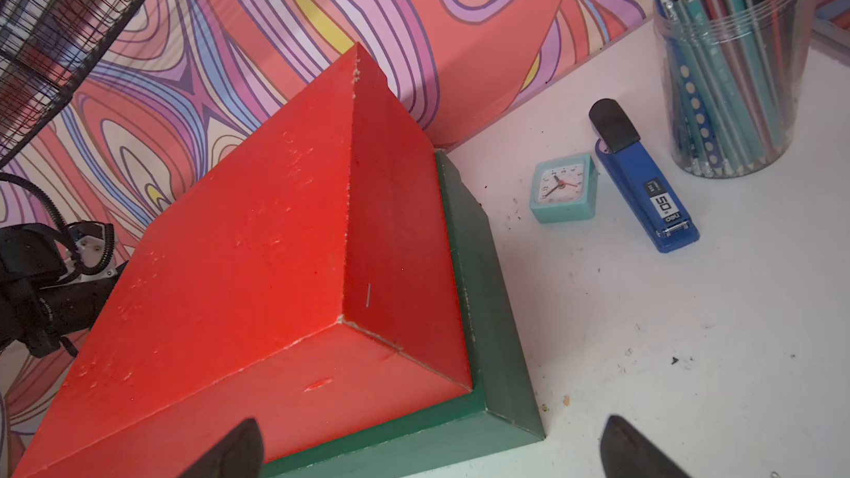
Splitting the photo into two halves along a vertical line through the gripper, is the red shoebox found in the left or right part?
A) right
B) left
B
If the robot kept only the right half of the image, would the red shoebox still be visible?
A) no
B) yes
A
